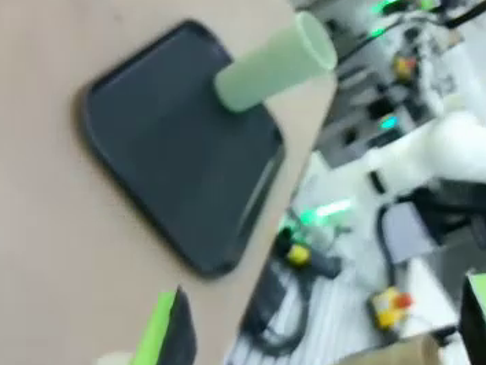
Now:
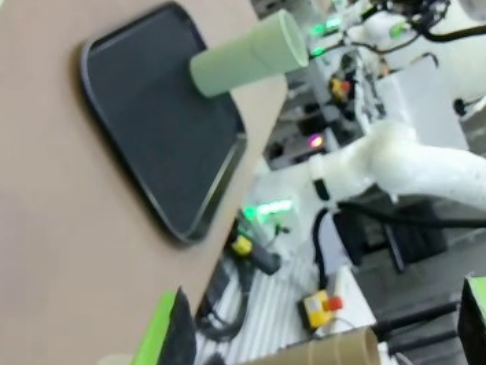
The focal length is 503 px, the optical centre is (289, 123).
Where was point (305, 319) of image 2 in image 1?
[374, 319]
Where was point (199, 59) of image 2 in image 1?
[224, 74]
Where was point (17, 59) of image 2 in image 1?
[10, 119]
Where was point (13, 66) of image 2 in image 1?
[6, 127]
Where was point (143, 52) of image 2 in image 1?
[157, 80]
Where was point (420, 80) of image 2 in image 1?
[485, 49]
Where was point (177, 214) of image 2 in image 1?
[204, 244]
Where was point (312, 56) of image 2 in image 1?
[370, 39]
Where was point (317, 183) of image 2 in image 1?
[375, 178]
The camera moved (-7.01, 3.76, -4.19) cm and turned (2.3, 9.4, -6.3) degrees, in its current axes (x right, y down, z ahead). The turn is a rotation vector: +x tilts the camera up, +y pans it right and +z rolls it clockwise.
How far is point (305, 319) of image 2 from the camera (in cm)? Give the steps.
Same point in image 1: (374, 319)
Lens distortion: too large to triangulate
Depth ≈ 117.2 cm
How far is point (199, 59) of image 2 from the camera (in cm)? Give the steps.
Same point in image 1: (224, 74)
Lens distortion: small
Corrected for the turn = (224, 74) rotated by (-2.3, -9.4, 6.3) degrees = (143, 81)
Disparity in x = 143 - 199 = -56 px
Pixels from centre = 143 - 289 = -146 px
Depth = (focal length * move right - pixels from centre * move ahead) / disparity = (503 * (-7.01) - (-146) * (-4.19)) / (-56) = (-3526.03 - 611.74) / (-56) = -4137.77 / (-56) = 73.9 cm
